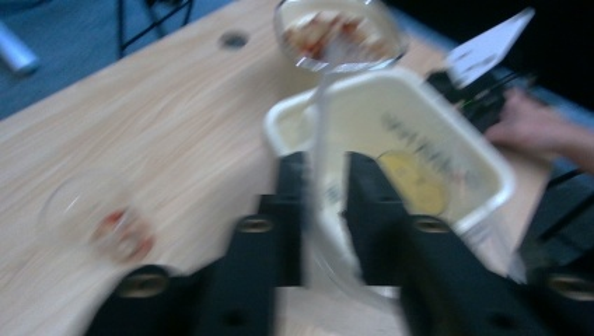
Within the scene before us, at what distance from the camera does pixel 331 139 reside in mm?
332

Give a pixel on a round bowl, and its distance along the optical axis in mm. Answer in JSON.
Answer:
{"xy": [336, 34], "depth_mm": 343}

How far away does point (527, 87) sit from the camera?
398mm

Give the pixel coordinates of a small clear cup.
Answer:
(94, 219)

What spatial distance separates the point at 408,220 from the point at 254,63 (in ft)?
1.539

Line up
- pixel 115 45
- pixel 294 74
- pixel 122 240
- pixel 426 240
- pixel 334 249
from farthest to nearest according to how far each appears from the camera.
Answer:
pixel 115 45
pixel 294 74
pixel 122 240
pixel 334 249
pixel 426 240

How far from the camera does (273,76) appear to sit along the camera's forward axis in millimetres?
482

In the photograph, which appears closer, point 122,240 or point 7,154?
point 122,240

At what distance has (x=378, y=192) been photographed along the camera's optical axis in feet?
0.280

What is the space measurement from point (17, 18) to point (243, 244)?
2.038m

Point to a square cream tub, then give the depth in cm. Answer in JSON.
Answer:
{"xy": [422, 140], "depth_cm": 31.2}

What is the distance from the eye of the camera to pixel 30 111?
1.353 ft

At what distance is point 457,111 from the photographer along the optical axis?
383mm

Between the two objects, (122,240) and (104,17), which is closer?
(122,240)

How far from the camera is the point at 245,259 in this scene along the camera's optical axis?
60 mm

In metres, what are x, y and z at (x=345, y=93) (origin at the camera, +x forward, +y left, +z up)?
(0.282, -0.045, 0.070)

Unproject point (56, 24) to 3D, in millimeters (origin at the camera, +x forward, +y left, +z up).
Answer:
(1444, 1150, 689)

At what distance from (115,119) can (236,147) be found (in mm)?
173

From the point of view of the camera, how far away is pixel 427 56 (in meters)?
0.534

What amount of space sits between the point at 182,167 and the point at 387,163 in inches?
9.80
